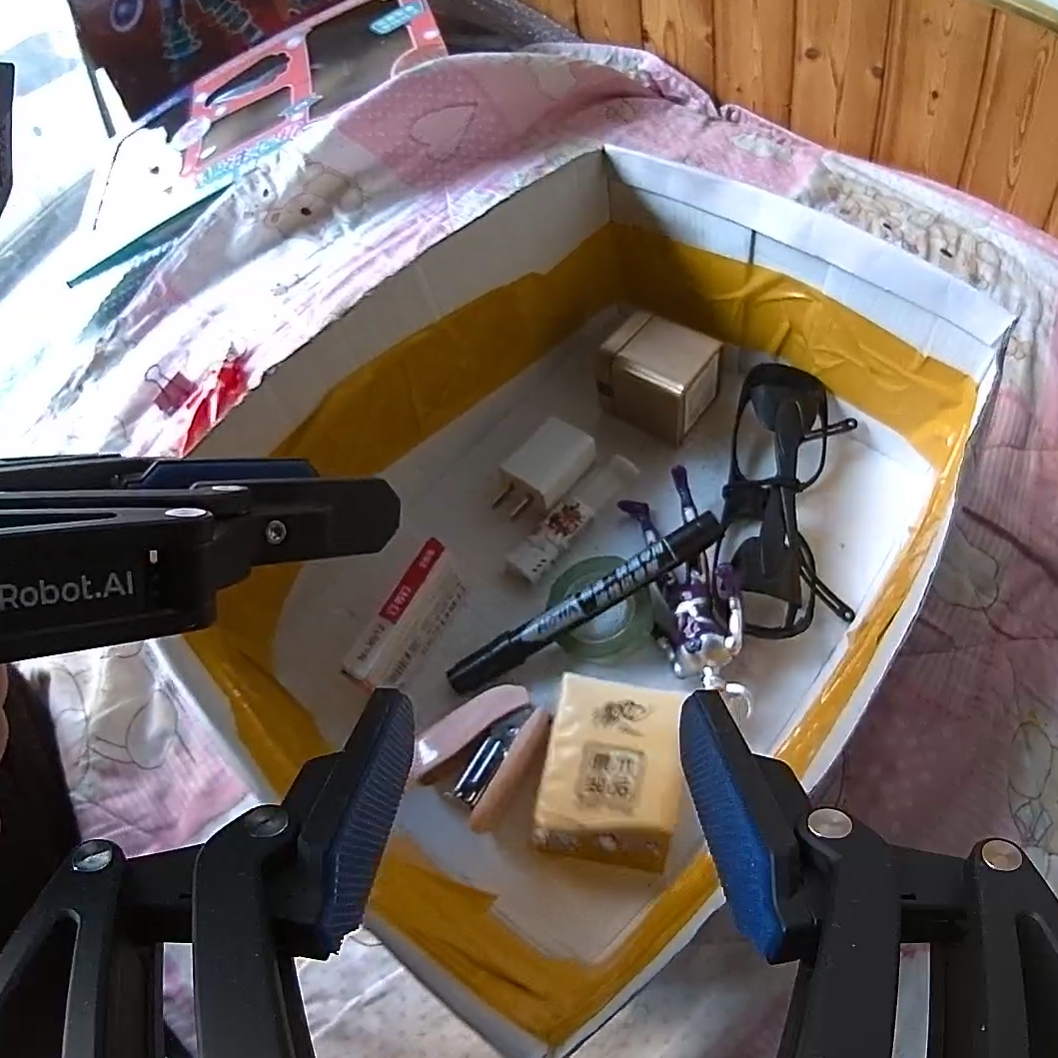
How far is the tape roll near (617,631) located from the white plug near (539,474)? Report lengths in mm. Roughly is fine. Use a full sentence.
A string stretched from the tape roll near (617,631) to the white plug near (539,474) would measure 88 millimetres.

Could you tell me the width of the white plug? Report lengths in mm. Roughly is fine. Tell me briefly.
The breadth of the white plug is about 33 millimetres.

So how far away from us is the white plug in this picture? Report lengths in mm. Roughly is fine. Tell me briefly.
The white plug is at a depth of 300 millimetres.

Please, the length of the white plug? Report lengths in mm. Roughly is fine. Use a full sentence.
The estimate for the length of the white plug is 49 millimetres.

